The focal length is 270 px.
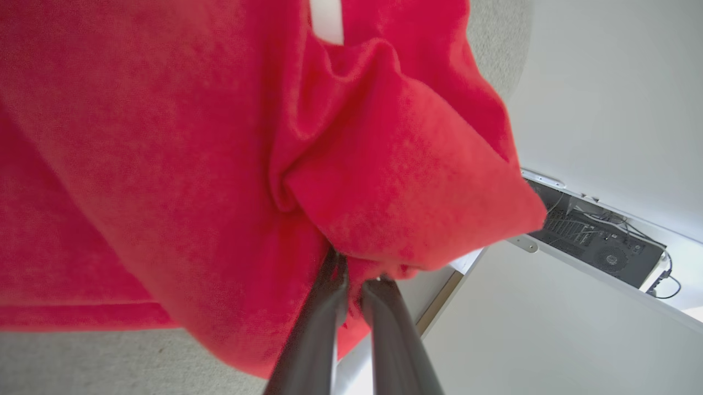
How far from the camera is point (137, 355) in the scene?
10.6 cm

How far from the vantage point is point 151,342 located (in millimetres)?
108

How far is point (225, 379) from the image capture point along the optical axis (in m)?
0.146

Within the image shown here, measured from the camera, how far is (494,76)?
0.196 meters

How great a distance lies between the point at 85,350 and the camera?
92 millimetres

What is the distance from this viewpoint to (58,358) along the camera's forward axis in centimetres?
8.7

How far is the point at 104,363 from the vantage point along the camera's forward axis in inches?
3.86

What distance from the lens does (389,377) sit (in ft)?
0.181
